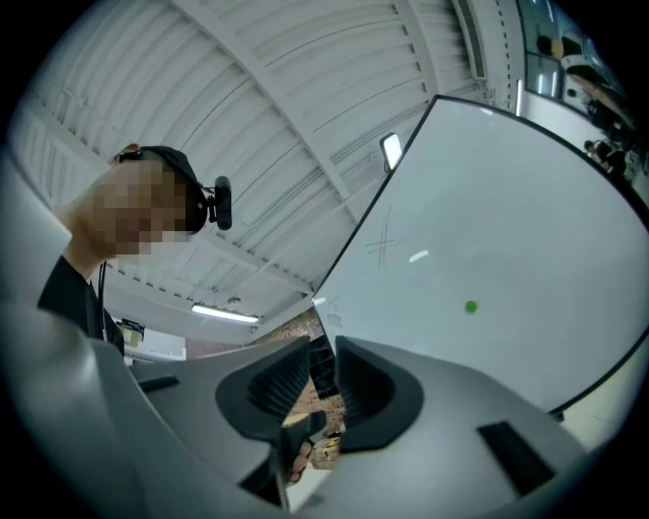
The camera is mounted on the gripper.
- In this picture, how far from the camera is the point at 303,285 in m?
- 3.37 metres
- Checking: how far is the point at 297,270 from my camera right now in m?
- 3.04 metres
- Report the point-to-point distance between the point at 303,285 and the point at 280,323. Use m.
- 1.29 metres
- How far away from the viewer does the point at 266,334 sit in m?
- 3.75 metres
